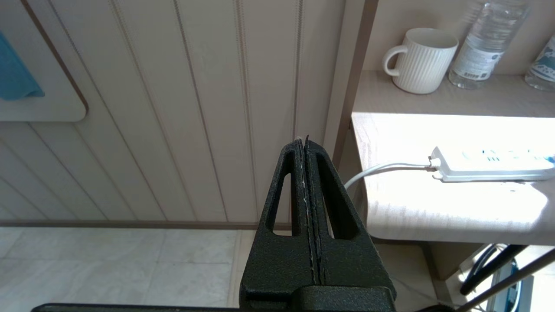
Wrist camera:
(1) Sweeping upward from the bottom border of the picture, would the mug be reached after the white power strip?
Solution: yes
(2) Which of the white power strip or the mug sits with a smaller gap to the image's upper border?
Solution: the mug
